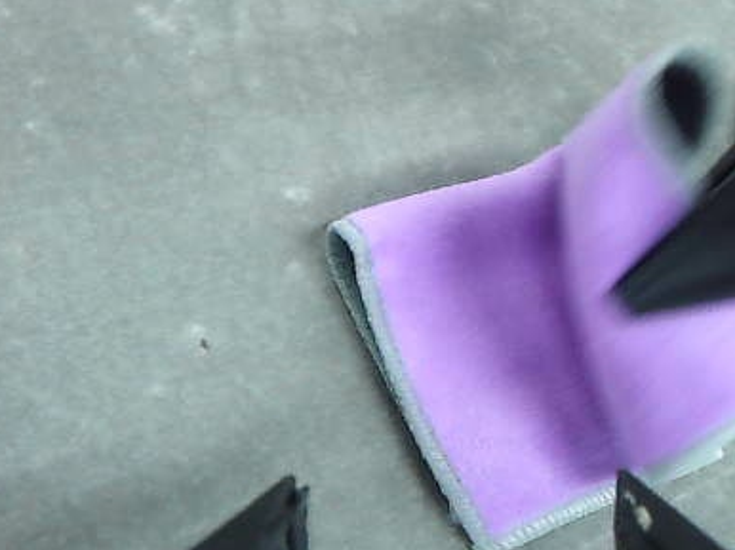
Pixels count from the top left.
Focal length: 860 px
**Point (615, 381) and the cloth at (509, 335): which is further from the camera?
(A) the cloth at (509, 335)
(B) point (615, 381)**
A

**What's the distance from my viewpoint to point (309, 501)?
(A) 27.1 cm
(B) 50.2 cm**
A

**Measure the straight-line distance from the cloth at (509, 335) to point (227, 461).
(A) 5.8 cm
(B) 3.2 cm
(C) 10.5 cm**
C

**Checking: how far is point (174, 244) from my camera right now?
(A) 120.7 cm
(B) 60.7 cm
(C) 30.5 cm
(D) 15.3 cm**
C

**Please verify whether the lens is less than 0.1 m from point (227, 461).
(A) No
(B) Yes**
A

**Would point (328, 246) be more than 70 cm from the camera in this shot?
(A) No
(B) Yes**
A

